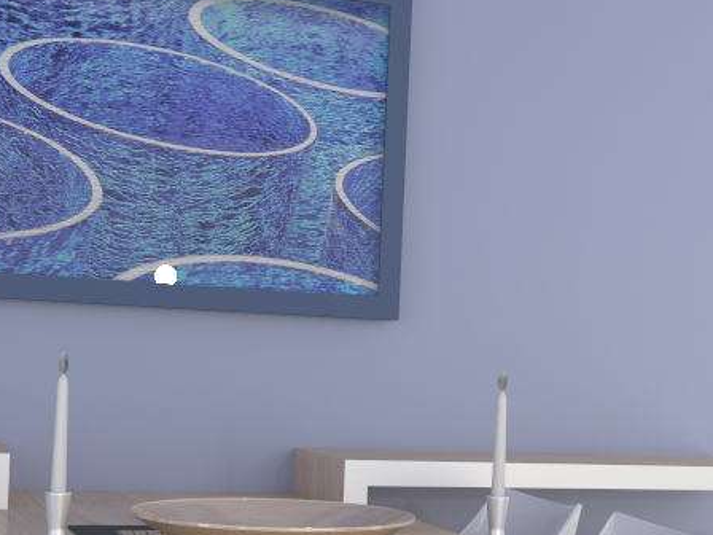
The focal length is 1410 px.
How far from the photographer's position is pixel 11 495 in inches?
134

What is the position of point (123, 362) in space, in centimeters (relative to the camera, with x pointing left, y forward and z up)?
(60, 365, -24)

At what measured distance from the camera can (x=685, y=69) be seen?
420 cm

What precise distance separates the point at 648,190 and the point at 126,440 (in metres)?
1.67

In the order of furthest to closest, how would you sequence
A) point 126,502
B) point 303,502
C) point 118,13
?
point 118,13 > point 126,502 > point 303,502

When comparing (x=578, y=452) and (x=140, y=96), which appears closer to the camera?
(x=140, y=96)

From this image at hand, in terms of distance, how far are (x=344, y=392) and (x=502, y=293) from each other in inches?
21.3

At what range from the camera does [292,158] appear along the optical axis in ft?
12.3

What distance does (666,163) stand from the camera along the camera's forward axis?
164 inches

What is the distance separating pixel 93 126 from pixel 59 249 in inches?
12.5

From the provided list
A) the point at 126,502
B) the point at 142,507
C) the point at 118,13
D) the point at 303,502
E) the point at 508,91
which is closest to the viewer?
the point at 142,507

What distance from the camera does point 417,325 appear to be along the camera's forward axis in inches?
154

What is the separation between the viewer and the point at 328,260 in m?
3.76

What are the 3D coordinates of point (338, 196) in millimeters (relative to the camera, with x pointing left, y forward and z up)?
(47, 3780, 186)

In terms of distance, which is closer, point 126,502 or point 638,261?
point 126,502

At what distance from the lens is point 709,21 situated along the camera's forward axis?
4232 mm

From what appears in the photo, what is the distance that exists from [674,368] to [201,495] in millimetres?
1474

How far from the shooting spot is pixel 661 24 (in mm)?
4182

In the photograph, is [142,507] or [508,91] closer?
[142,507]

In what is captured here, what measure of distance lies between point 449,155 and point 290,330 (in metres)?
0.67

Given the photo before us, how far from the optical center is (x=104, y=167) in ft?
11.8

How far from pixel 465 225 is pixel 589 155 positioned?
0.44 meters

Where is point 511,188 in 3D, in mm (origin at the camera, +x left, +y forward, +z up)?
(-440, 4009, 222)
